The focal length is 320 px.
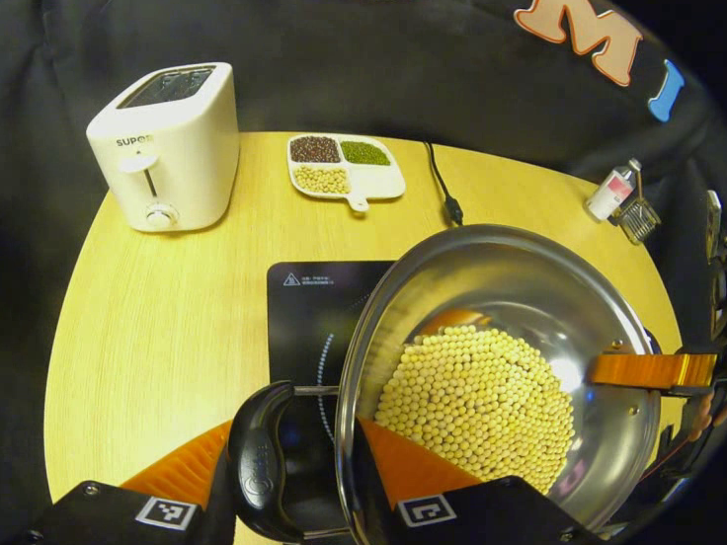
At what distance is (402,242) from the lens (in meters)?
0.360

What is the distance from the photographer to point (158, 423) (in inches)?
7.20

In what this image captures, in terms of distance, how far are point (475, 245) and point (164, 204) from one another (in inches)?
10.34

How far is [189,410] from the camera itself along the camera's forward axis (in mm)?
198

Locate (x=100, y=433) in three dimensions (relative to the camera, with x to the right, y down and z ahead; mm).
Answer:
(-207, 153, 156)

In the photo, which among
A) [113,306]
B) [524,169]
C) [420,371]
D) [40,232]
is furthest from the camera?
[524,169]

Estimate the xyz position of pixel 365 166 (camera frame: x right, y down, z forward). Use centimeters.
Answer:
(0.9, -16.3, 40.8)

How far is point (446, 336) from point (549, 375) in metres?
0.113

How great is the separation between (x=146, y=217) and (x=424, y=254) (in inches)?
10.37

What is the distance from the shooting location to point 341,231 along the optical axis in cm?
34.4

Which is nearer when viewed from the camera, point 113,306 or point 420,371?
point 420,371

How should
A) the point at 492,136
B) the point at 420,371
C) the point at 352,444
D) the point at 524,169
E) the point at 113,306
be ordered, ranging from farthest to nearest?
the point at 524,169, the point at 492,136, the point at 113,306, the point at 420,371, the point at 352,444

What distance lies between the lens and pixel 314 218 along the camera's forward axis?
0.345 m

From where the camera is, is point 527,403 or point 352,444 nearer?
point 352,444

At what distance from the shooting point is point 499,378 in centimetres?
20.7

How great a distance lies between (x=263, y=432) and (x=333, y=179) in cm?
34.4

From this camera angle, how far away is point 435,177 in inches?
17.92

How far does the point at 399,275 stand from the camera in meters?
0.146

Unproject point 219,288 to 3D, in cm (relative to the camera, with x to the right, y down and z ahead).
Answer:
(-13.1, 1.6, 26.6)

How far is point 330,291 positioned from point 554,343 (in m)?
0.199

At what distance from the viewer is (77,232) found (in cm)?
37.2

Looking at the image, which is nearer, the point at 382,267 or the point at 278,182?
the point at 382,267

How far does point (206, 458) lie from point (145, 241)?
27.9cm
